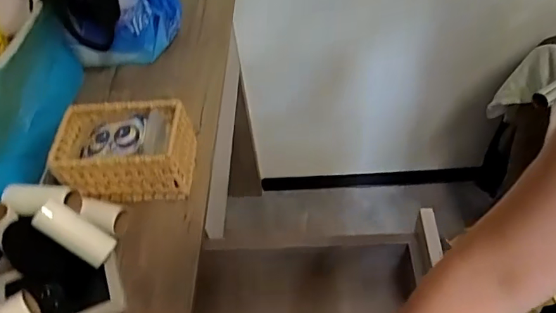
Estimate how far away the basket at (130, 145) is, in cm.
73.3
